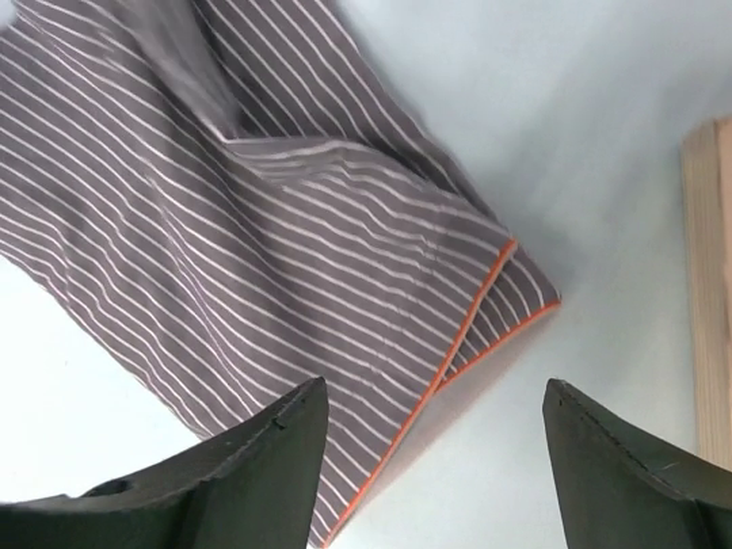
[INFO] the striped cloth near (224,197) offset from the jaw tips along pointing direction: 9 centimeters
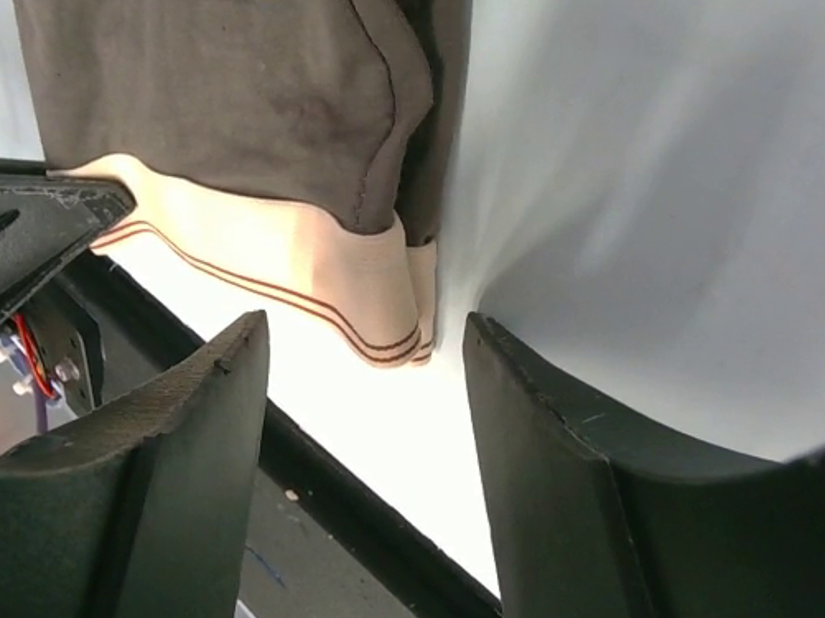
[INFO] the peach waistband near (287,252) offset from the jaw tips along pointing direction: 3 centimeters
